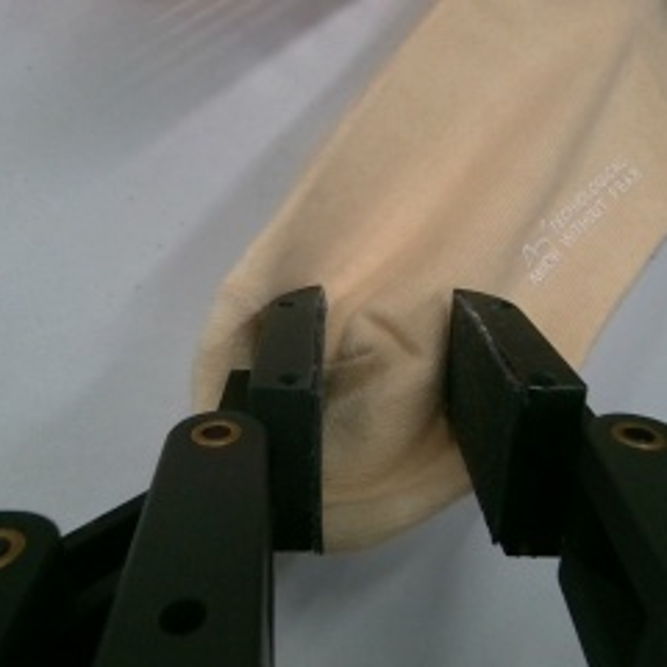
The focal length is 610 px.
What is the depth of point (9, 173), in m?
0.116
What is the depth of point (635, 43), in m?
0.149
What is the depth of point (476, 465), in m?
0.085
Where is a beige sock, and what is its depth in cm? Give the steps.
Location: (521, 154)
Edges: (346, 119), (598, 324)
Size in the image = √((598 − 346)² + (324 − 119)²) = 325 px
True size ≈ 6.4 cm
Depth = focal length × true size ÷ size in the image = 610 × 6.4 ÷ 325 = 12.0 cm
